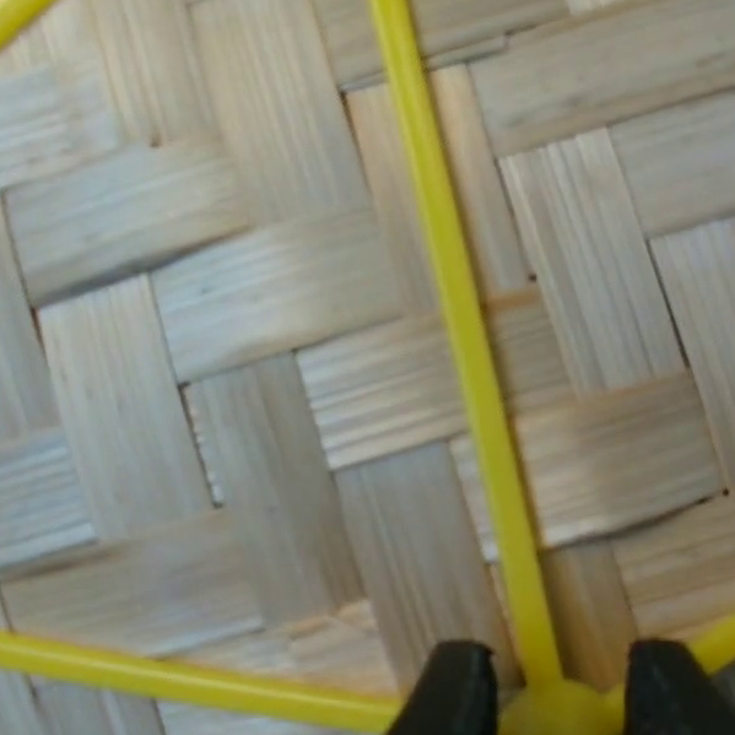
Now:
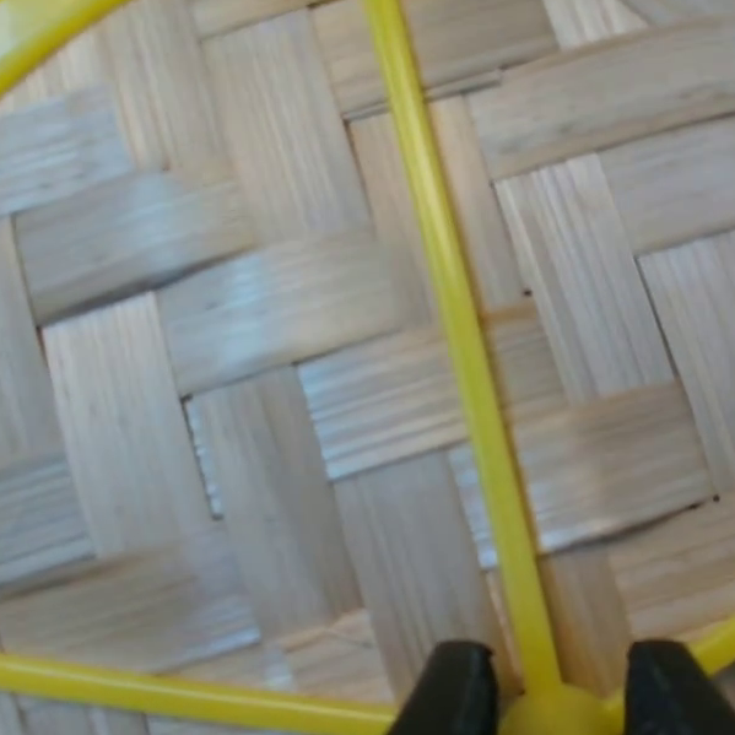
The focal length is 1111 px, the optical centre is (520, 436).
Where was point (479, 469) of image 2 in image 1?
moved
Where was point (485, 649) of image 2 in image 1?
on the gripper
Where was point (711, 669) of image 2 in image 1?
moved
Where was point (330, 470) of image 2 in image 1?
moved
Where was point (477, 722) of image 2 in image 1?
on the gripper
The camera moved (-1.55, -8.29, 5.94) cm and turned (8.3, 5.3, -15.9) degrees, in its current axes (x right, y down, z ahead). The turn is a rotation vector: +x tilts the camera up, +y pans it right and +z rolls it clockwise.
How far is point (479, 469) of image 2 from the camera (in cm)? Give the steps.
In image 1: it moved, so can't triangulate
Depth ≈ 11.6 cm
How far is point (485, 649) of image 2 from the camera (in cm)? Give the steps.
In image 1: it moves with the camera, so can't triangulate
Depth ≈ 11.1 cm
